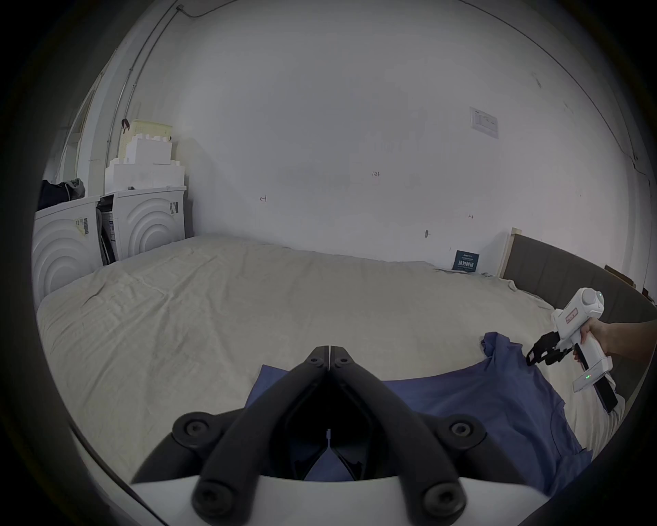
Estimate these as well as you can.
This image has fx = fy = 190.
Can you measure the surface at (305,159) to the surface at (222,212)? Measure in m. A rough figure will do. Just the number.
Answer: 0.65
Range to the surface at (240,236)? Measure in m. A rough figure will do. Just the number.
Answer: 1.19
The surface at (230,341) — depth? Measure in m. A rough figure will do. Just the number.
Answer: 0.34
Please tell me the depth of the surface at (323,338) as seen from the camera. Measure in m. A rough figure will do. Just the number.
Answer: 0.39
Distance of the surface at (222,212) from the lens? Measure in m. A rough figure will do. Just the number.
Answer: 1.16
From the camera's point of view, which is nearer: the surface at (451,300) or the surface at (305,159)?
Answer: surface at (451,300)
